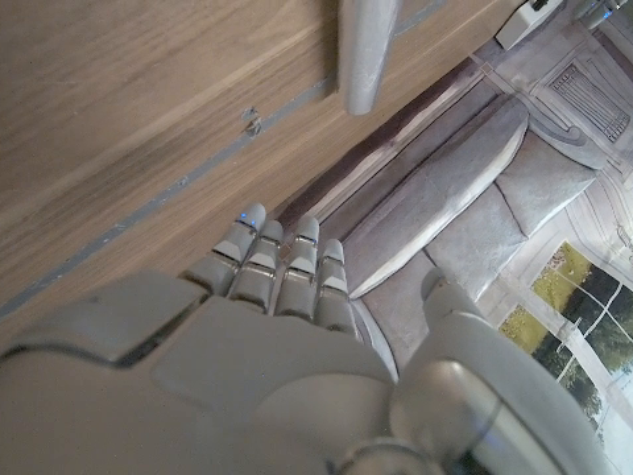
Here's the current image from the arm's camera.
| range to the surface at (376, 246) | 22 inches |
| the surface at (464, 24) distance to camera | 19 inches |
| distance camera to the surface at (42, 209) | 8 inches |
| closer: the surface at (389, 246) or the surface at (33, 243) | the surface at (33, 243) |
